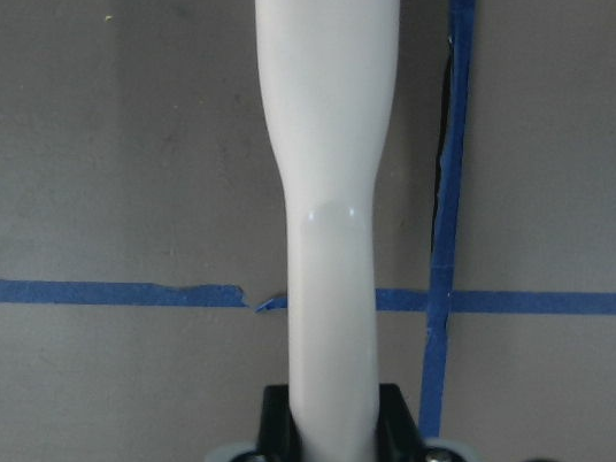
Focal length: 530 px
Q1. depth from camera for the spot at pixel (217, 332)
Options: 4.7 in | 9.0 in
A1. 9.0 in

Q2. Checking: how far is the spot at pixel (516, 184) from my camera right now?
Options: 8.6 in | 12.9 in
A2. 8.6 in

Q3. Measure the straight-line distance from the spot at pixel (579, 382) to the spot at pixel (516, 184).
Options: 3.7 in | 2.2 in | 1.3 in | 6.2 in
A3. 3.7 in

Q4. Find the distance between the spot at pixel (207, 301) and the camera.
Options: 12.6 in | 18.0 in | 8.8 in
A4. 8.8 in

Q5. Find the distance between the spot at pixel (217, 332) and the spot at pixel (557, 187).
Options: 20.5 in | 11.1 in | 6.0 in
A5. 6.0 in

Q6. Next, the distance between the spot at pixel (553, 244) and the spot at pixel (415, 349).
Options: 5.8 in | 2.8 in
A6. 2.8 in

